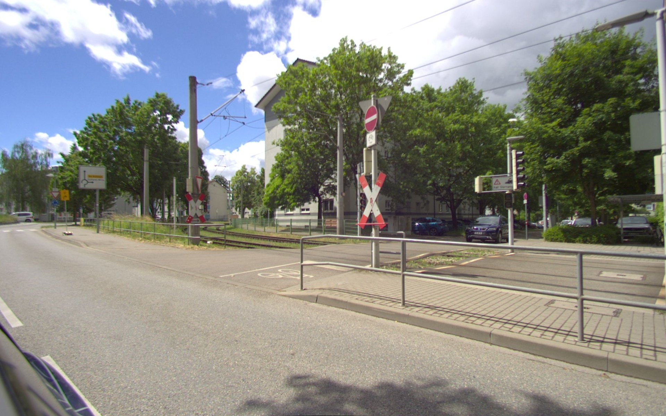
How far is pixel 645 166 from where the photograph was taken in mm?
16334

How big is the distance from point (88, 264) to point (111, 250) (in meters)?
4.04

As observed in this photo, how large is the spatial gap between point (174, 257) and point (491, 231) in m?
15.7

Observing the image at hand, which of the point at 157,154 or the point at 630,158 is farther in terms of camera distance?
the point at 157,154

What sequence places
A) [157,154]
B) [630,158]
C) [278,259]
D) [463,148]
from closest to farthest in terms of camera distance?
[278,259]
[630,158]
[463,148]
[157,154]

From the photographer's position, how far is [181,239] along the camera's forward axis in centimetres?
1679

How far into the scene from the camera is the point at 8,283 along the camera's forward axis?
7.54m

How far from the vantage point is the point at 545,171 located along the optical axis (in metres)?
18.5

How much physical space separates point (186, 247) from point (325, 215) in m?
21.4

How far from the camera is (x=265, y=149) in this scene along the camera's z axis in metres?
41.7

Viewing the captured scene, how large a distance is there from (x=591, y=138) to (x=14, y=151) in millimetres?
92986

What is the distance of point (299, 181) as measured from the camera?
26375 mm

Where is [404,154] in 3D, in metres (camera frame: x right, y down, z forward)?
(5.23, -3.48, 23.61)

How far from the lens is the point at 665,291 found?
6066 millimetres

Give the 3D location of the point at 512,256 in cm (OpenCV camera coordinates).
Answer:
(639, 167, 1197)

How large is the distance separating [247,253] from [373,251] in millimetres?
4492

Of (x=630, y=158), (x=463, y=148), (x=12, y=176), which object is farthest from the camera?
(x=12, y=176)

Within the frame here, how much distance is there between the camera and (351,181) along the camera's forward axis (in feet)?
79.1

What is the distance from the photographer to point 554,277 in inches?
293

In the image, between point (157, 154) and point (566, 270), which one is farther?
point (157, 154)

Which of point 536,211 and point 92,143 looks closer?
point 92,143

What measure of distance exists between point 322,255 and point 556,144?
14111mm

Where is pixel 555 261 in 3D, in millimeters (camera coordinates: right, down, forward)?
(6572, 1527, 9998)
